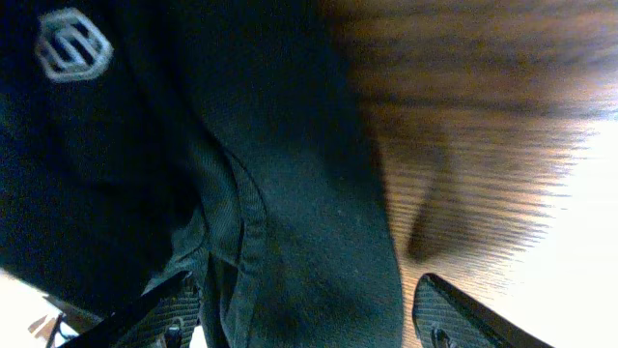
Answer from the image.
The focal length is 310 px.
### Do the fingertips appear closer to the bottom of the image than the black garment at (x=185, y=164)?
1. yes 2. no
1. yes

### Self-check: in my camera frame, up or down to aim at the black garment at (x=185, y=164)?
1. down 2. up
2. up

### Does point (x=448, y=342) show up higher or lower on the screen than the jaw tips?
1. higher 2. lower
2. lower

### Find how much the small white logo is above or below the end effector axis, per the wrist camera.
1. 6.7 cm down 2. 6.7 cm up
2. 6.7 cm up

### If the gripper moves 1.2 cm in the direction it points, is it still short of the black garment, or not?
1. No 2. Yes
2. Yes

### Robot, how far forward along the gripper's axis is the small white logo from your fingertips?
1.1 cm.

